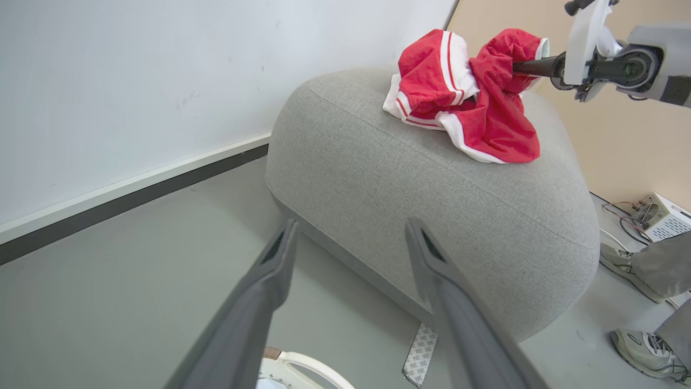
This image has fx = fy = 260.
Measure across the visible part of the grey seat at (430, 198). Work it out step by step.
Physical size ≈ 54.4 cm
Edge pixels: (266, 167), (598, 231)
Size in pixels = √((598 − 266)² + (231 − 167)²) = 338 px
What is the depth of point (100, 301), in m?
0.394
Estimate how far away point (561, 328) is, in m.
0.644
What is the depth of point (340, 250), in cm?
50.3
